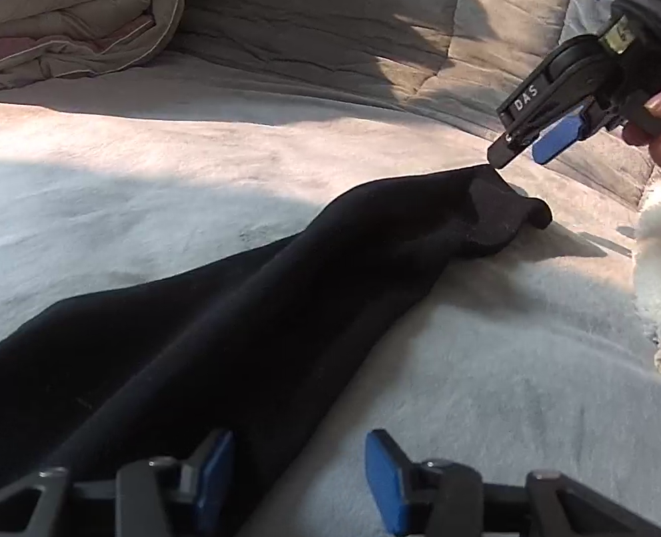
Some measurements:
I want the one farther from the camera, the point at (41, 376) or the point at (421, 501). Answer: The point at (41, 376), I'd say.
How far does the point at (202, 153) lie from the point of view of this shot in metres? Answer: The depth is 0.385 m.
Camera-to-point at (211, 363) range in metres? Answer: 0.165 m.
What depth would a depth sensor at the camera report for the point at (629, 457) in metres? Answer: That's 0.173 m.
